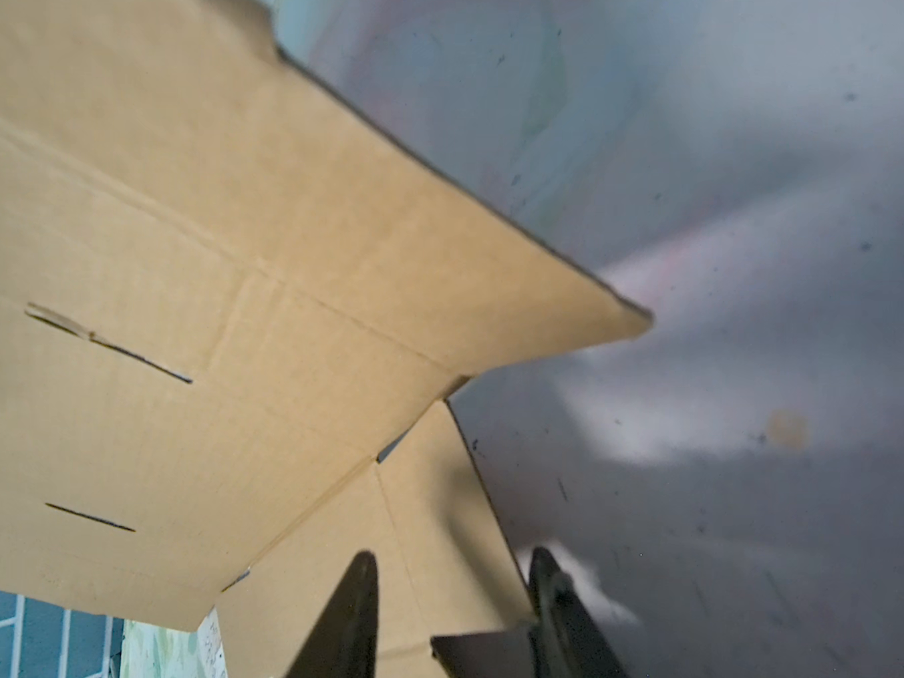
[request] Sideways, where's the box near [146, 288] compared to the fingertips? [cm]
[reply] left 6.0 cm
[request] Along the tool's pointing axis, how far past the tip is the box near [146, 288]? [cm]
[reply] 2.1 cm
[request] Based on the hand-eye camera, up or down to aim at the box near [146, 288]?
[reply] up
